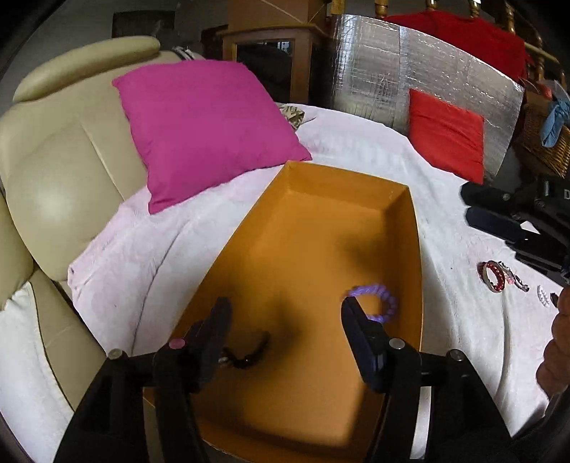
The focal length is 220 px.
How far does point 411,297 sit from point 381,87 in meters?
1.042

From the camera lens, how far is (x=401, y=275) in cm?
23.1

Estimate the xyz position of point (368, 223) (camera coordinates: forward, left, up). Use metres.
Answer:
(0.328, -0.131, 0.014)

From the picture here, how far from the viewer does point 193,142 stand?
35.4cm

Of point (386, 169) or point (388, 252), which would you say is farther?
point (386, 169)

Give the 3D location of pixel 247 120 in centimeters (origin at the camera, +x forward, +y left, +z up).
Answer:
(42.4, 7.8, 23.9)

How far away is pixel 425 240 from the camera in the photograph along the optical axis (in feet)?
1.021

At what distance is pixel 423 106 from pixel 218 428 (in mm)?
1164

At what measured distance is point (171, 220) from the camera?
0.334 metres

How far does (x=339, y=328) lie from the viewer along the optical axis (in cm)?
20.5

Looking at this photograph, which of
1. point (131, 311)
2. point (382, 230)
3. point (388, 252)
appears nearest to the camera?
point (131, 311)

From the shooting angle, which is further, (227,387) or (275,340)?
(275,340)

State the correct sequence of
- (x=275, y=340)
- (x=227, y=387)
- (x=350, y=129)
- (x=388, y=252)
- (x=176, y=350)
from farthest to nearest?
(x=350, y=129)
(x=388, y=252)
(x=275, y=340)
(x=227, y=387)
(x=176, y=350)

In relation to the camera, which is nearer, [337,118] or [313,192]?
[313,192]

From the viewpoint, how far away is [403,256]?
0.799 feet

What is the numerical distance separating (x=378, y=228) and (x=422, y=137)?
694 mm

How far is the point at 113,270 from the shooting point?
0.863ft

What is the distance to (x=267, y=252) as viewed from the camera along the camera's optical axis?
281 mm

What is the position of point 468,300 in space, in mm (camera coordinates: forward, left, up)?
(222, -264, -94)

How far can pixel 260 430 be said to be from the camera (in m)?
0.133

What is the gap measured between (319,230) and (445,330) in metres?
0.221

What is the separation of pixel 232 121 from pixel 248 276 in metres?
0.323

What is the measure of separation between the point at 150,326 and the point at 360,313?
0.243 m
